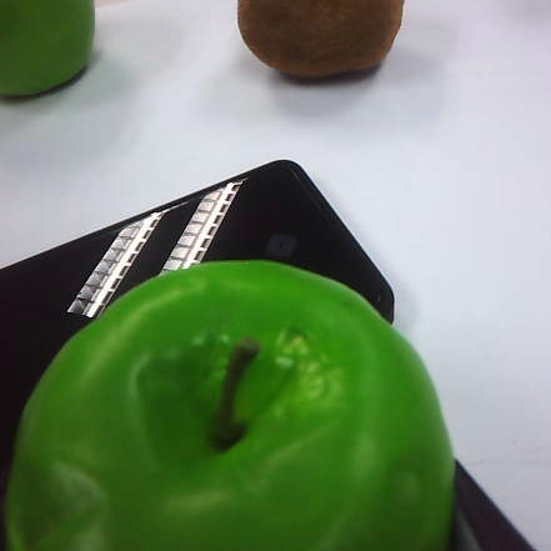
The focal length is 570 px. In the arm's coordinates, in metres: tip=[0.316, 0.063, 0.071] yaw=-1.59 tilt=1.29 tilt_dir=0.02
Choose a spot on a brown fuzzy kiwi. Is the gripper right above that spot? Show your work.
Brown fuzzy kiwi: at (320, 13)
Going straight down, the gripper lands at: (234, 470)
Offset right in the picture ~ 0.017 m
Offset up in the picture ~ 0.181 m
Picture right, in the arm's axes = (cos(yaw), sin(yaw)) = (cos(-1.59), sin(-1.59)) = (-0.019, -1.000)
Picture up, in the arm's axes = (-sin(yaw), cos(yaw)) = (1.000, -0.019)
Move = offset right * picture right + offset up * picture up = 0.017 * (-0.019, -1.000) + 0.181 * (1.000, -0.019) = (0.181, -0.020) m
Goal = tip + move = (0.316, 0.063) + (0.181, -0.020) = (0.497, 0.043) m
Distance to move = sqrt(0.181**2 + (-0.020)**2) = 0.182 m
Lined up (within 0.02 m)? 0.182 >= 0.02, so no
